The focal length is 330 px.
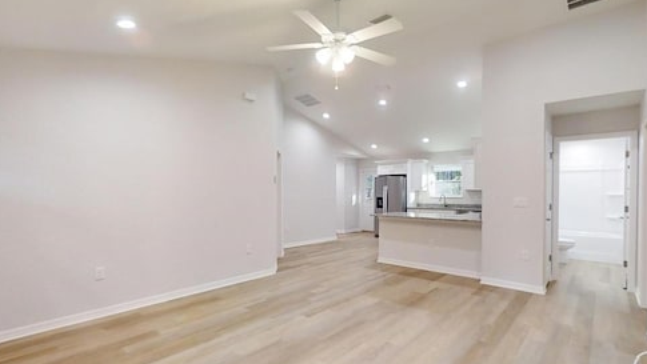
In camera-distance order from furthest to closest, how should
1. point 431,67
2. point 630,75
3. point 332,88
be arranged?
point 332,88, point 431,67, point 630,75

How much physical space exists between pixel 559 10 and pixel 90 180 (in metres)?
5.24

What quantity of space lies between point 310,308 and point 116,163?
2.63 m

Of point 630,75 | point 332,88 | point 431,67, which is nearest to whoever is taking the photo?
point 630,75

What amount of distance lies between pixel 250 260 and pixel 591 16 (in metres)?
5.12

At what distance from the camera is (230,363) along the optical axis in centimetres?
250

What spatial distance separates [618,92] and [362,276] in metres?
3.78

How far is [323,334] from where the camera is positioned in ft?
9.73

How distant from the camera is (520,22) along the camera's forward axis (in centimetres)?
377

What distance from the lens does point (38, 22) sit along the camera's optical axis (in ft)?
9.04

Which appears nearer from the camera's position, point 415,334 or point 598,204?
point 415,334

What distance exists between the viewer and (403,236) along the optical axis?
564 centimetres

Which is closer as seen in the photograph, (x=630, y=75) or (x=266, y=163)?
(x=630, y=75)

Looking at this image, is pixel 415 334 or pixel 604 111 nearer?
pixel 415 334

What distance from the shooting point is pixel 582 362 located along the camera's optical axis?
7.87ft

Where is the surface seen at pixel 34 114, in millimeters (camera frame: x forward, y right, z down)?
(3186, -2696, -630)

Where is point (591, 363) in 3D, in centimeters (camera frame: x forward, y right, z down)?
(238, 201, 136)

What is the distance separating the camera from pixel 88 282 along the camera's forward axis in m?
3.45

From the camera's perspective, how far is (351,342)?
281cm

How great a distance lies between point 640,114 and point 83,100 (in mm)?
6198

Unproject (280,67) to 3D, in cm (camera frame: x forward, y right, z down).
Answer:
(514, -64, -175)

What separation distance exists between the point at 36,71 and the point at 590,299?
6324 mm

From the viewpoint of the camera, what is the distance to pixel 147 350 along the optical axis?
2.74 m
